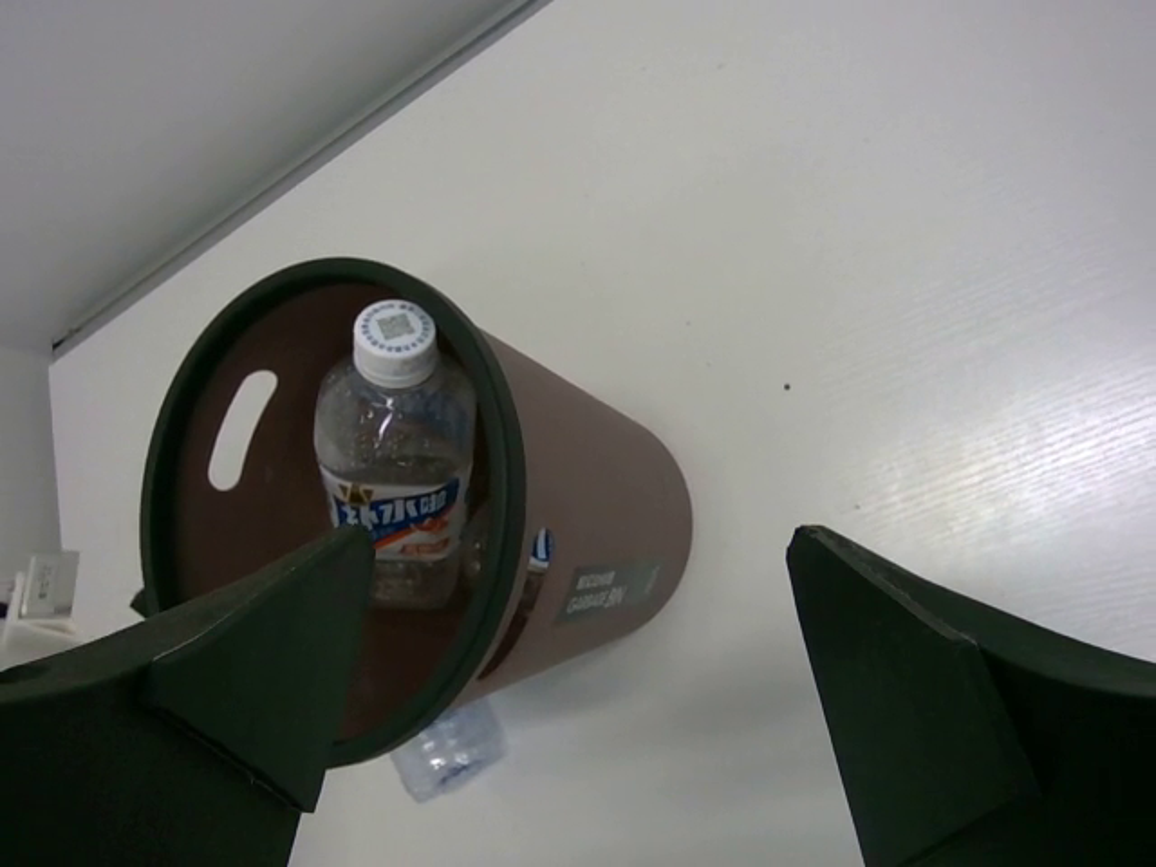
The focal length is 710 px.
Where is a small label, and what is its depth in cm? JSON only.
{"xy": [410, 522], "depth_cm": 30.6}
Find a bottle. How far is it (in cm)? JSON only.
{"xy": [394, 405], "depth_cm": 27.2}
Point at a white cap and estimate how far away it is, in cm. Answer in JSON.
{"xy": [394, 333], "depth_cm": 26.0}
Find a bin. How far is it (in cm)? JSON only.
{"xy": [564, 465], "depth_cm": 27.9}
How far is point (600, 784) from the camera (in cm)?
45.5
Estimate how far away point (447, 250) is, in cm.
57.9
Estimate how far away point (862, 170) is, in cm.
43.8
